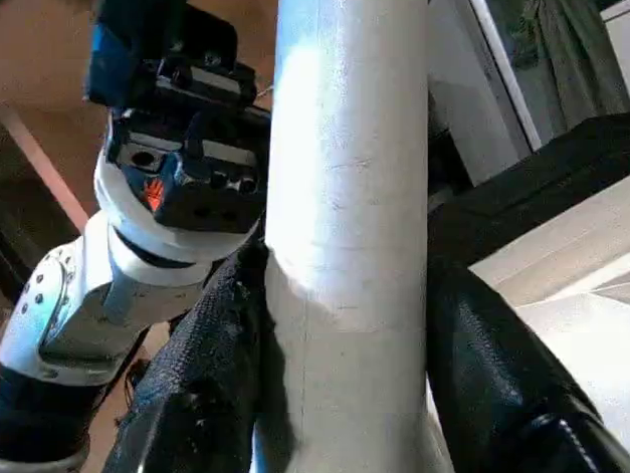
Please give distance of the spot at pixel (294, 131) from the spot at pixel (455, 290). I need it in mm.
It's about 53 mm.
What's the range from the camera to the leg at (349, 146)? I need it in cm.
Depth: 9.1 cm.
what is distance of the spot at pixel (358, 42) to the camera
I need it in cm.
It's 9.5 cm away.
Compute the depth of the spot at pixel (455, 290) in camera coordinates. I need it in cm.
Close to 8.6 cm.
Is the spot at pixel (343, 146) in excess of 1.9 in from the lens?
yes
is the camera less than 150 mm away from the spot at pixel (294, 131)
yes
